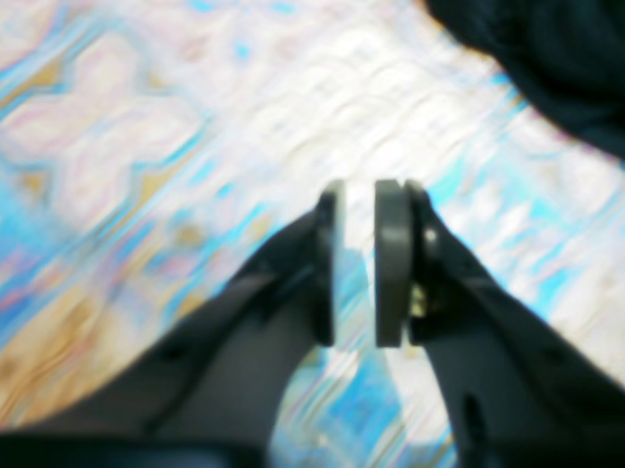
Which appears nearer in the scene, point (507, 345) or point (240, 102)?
point (507, 345)

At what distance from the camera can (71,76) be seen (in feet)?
0.671

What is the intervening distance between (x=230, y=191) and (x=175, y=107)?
50 millimetres

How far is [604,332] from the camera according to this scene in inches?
6.83

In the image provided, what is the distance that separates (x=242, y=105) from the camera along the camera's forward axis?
7.75 inches

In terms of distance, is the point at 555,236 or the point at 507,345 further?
the point at 555,236

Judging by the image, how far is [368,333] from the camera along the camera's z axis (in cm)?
17.8

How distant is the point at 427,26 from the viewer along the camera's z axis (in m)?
0.199

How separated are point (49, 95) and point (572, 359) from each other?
0.774 ft

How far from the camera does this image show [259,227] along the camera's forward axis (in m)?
0.187

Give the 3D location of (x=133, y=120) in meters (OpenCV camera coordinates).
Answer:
(-0.083, -0.054, 0.199)

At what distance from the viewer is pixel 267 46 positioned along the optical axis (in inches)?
7.93

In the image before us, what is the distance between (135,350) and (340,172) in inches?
4.72

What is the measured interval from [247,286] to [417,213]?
0.043 m

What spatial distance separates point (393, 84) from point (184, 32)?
0.353 feet

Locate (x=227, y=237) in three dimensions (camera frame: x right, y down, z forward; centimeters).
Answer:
(-3.8, 0.2, 18.7)

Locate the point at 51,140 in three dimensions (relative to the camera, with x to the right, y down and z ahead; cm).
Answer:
(-11.9, -4.4, 20.0)

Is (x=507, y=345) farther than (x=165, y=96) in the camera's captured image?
No

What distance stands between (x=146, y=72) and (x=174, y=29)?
0.026 metres

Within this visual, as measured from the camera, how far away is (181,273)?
0.187 m

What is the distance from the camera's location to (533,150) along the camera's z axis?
188 mm
